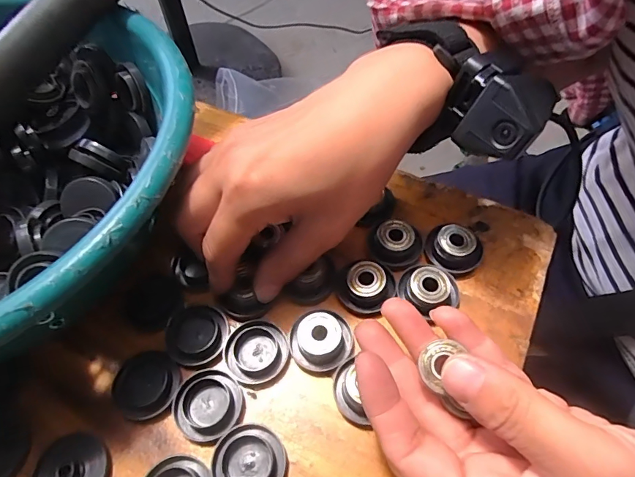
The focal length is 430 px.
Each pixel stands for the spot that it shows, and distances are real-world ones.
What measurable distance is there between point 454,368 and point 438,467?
3.4 centimetres

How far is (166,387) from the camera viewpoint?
21.7 centimetres

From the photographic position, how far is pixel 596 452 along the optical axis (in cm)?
13.0

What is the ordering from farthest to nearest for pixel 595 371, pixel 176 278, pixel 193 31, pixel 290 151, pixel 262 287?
1. pixel 193 31
2. pixel 595 371
3. pixel 176 278
4. pixel 262 287
5. pixel 290 151

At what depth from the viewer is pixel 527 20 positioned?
20.7 centimetres

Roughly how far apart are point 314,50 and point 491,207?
112.3 cm

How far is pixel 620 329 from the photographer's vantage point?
0.292 metres

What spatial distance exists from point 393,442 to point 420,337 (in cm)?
4.5

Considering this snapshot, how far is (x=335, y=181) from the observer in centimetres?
18.6

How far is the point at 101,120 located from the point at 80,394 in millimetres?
180

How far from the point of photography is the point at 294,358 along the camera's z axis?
223 millimetres

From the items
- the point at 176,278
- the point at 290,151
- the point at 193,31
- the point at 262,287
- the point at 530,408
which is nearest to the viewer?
the point at 530,408

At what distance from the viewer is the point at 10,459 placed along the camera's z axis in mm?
203

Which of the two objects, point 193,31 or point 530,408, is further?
point 193,31

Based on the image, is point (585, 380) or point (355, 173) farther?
point (585, 380)

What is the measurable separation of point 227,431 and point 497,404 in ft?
0.406

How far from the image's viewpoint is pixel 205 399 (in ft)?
0.694

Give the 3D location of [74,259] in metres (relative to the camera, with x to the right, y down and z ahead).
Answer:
(-0.093, 0.008, 0.165)

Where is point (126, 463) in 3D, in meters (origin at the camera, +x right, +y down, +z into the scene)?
(-0.089, 0.106, 0.202)

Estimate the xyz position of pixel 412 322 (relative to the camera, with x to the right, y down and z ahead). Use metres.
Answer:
(0.041, 0.036, 0.186)

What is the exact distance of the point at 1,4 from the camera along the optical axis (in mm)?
290

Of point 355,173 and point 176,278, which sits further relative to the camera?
point 176,278

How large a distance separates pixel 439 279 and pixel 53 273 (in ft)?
0.588
